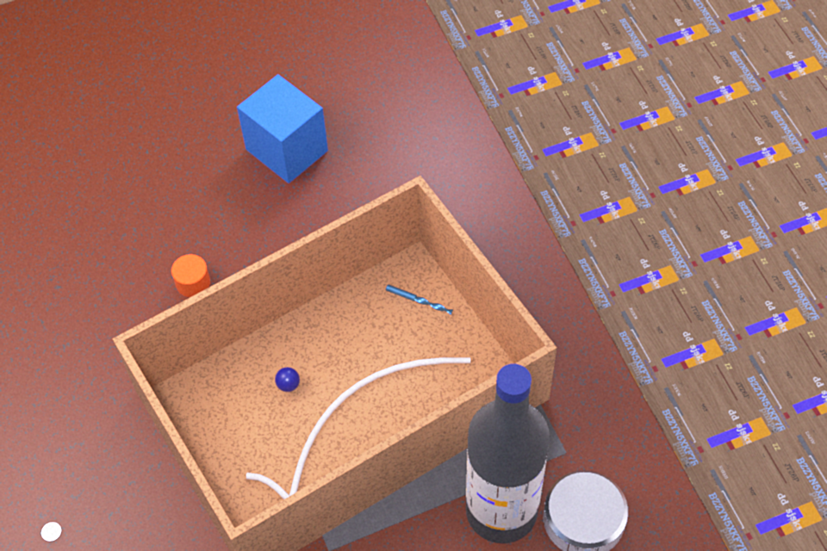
How far is the box at 282,128 from where the picture was taken?

About 1.57 meters

If I'm looking through this camera, how far away is point 294,381?

About 1.46 meters

Is the can at 585,512 nearer than 1 meter to the camera or not?

No

Depth reading at point 314,325?

About 1.53 meters

Estimate the distance between the camera and the cylinder at 190,275.

About 1.53 meters

Point 804,487 closer than point 388,269?

No

